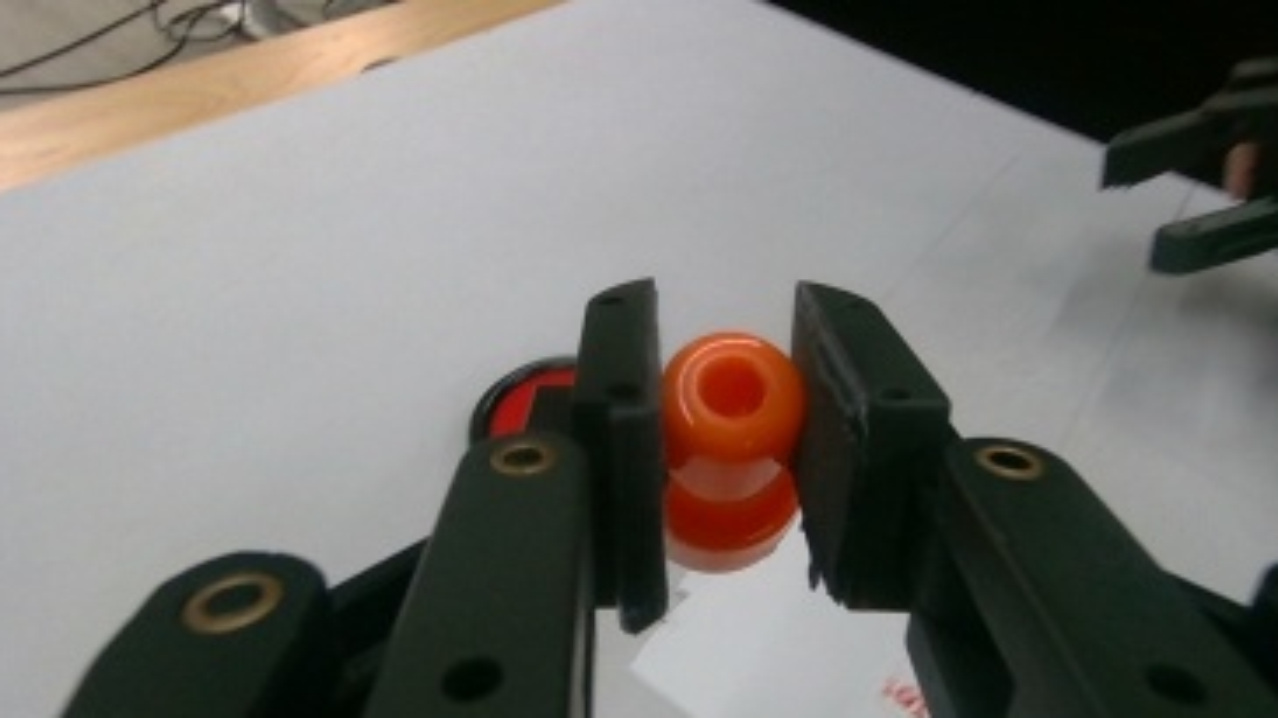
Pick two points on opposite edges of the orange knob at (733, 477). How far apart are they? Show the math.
Actual size ≈ 3.3 cm
Edges: (733, 334), (733, 569)
Size in the image = 569 − 334 = 235 px
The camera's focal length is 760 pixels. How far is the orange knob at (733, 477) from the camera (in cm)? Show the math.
Depth = focal length × actual size / size in the image = 760 × 3.3 / 235 = 10.7 cm
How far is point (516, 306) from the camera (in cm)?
30.1
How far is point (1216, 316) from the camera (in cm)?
36.8
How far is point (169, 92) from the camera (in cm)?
39.7
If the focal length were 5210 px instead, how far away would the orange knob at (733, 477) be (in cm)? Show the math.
Depth = focal length × actual size / size in the image = 5210 × 3.3 / 235 = 73.2 cm
